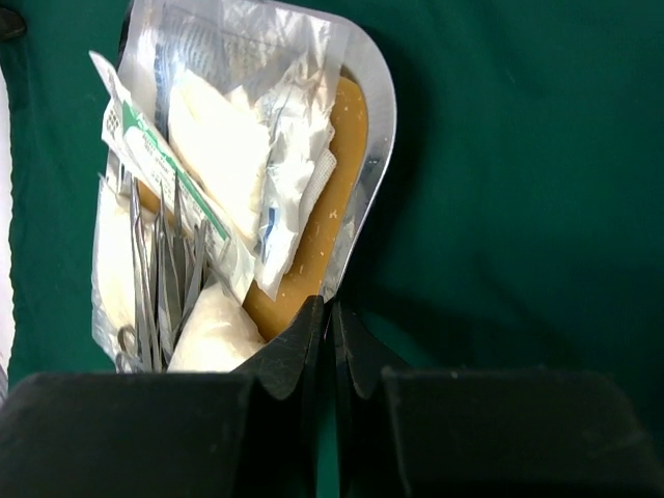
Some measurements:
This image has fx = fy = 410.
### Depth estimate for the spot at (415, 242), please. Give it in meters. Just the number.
0.140

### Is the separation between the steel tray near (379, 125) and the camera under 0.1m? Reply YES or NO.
NO

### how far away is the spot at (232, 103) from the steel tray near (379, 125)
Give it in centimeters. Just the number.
6.1

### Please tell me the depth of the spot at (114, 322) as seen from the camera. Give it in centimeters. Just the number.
23.7

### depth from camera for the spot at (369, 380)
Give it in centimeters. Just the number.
7.3

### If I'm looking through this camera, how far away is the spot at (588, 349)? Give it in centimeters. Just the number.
11.1

